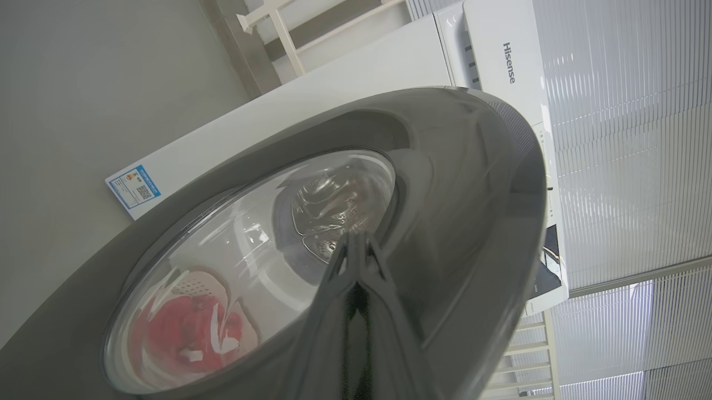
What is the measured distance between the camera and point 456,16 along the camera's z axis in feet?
0.842

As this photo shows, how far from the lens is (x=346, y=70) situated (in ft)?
0.898
